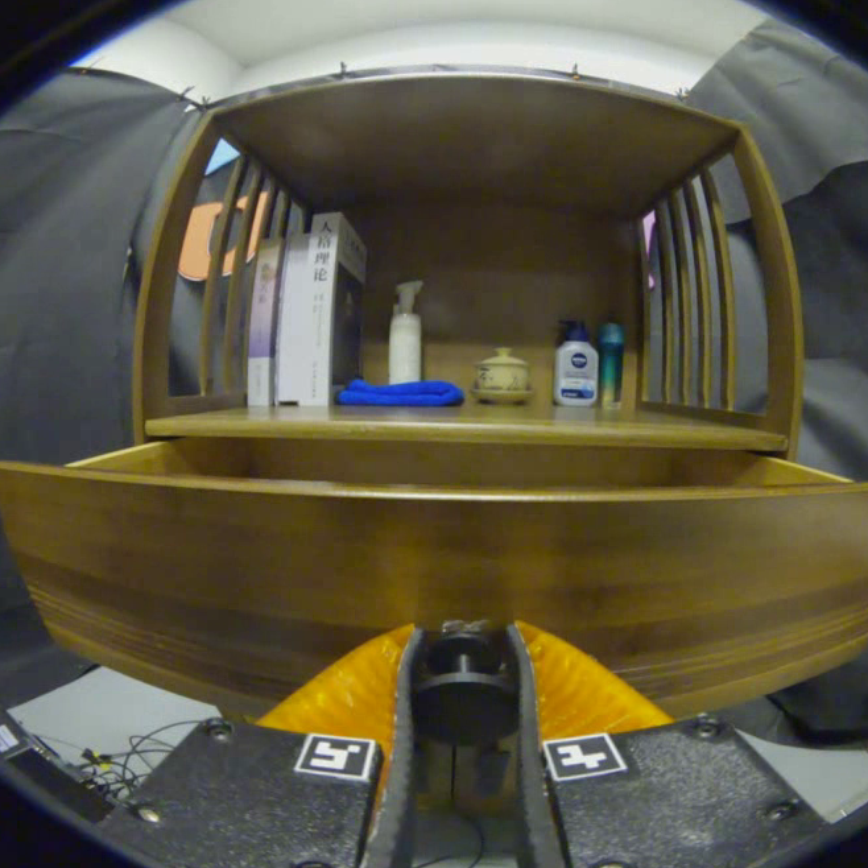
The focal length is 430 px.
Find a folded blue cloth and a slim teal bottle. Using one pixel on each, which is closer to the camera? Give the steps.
Folded blue cloth: at (400, 393), depth ≈ 47.6 cm
Slim teal bottle: at (611, 362), depth ≈ 59.5 cm
Compare the depths: 47.6 < 59.5
Closer to the camera: folded blue cloth
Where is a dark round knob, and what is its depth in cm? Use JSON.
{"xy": [463, 682], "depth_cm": 9.6}
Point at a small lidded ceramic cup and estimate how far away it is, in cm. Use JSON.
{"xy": [501, 372], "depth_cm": 53.7}
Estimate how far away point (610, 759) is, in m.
0.06
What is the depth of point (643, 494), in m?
0.14
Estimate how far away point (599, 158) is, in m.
0.38
